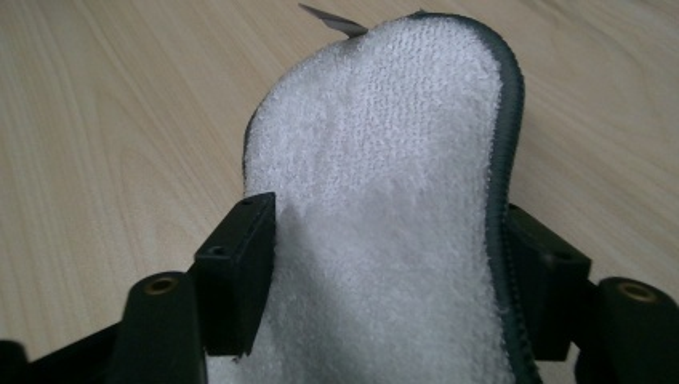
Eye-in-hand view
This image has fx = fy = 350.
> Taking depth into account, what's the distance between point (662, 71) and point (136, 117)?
approximately 8.6 in
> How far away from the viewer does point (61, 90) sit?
approximately 6.8 in
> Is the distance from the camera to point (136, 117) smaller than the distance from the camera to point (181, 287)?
no
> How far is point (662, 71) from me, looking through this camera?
approximately 5.2 in
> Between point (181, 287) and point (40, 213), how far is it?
approximately 5.0 in
